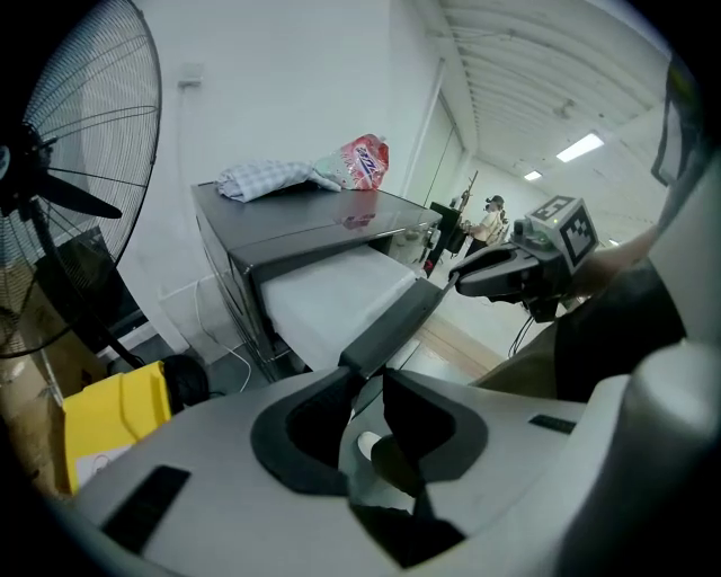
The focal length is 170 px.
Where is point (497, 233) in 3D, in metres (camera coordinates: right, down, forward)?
(2.135, -0.847, 2.247)

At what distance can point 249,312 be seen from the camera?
0.155 meters

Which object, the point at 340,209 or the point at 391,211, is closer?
the point at 340,209

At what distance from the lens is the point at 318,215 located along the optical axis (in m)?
0.233

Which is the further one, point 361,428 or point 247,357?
point 247,357

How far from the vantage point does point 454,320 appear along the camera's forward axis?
194.5 centimetres

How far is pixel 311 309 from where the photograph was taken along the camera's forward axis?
0.460 ft

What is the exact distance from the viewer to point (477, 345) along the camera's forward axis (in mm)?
1747

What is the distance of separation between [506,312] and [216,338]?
3578mm

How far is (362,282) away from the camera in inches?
6.57

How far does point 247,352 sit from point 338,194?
36.80 inches

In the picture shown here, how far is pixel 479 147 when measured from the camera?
3.104 metres

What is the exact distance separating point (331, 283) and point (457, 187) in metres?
5.225

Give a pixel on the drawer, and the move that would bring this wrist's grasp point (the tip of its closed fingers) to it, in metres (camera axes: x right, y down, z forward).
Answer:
(334, 299), offset (-0.034, -0.043, 0.035)

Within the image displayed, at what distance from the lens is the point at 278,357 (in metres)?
0.203

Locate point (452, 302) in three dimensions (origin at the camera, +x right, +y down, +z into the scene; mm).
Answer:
(1219, 219, 2184)

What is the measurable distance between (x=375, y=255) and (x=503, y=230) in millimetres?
3121

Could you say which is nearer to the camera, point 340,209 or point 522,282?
point 522,282
